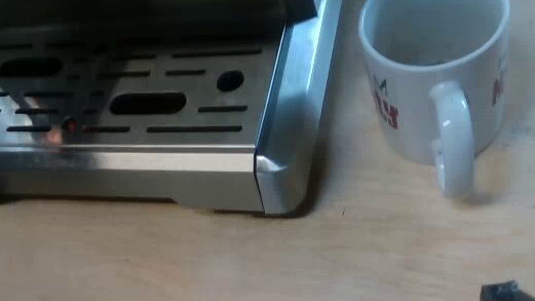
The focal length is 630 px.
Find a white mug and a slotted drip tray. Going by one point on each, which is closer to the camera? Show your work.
White mug: at (434, 24), depth ≈ 39.9 cm
Slotted drip tray: at (32, 87), depth ≈ 46.4 cm
Depths: 39.9 < 46.4
Closer: white mug
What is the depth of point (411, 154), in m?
0.41
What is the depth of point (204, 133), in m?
0.40
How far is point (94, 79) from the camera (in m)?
0.45
